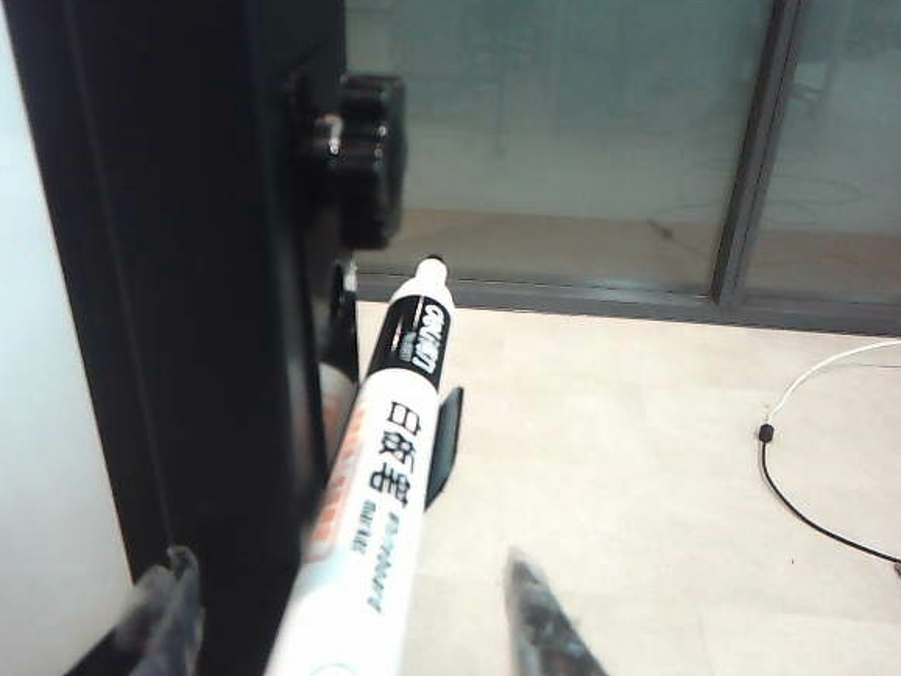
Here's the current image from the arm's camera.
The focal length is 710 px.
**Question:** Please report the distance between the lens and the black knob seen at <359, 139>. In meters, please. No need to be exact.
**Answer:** 0.08m

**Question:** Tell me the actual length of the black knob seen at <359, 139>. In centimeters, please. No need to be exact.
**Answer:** 2cm

